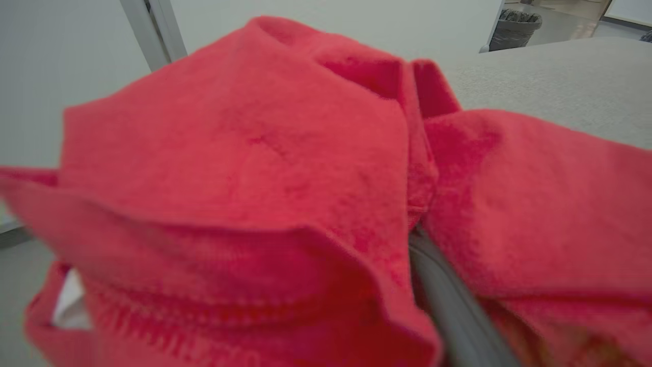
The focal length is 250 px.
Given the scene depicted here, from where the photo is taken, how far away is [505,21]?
877 millimetres

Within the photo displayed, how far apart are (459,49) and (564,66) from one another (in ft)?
1.98

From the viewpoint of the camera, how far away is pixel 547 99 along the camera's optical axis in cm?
25.2

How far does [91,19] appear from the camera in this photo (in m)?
0.40

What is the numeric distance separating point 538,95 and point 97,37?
2.161 feet

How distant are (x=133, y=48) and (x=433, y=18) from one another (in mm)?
749

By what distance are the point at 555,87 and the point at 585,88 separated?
34mm

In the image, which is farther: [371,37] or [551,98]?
[371,37]

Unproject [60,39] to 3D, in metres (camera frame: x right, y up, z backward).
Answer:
(-0.440, 0.240, -0.390)

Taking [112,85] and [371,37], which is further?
[371,37]

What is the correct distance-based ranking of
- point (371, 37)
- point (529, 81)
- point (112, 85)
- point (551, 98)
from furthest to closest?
point (371, 37), point (112, 85), point (529, 81), point (551, 98)

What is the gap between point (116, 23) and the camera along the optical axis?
415 millimetres

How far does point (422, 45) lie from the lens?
0.74 m

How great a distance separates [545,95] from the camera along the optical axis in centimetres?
25.8

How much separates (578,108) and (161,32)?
631mm

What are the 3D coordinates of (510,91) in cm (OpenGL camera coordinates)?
(20.3, 10.0, -26.7)

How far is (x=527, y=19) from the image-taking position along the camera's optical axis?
36.86 inches

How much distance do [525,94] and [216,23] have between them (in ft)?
1.74

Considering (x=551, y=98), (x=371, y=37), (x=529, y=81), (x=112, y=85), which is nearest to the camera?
(x=551, y=98)

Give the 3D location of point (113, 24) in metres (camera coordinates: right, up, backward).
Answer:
(-0.365, 0.275, -0.414)

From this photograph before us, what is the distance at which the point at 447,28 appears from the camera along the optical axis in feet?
2.47

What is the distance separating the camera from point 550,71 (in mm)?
307
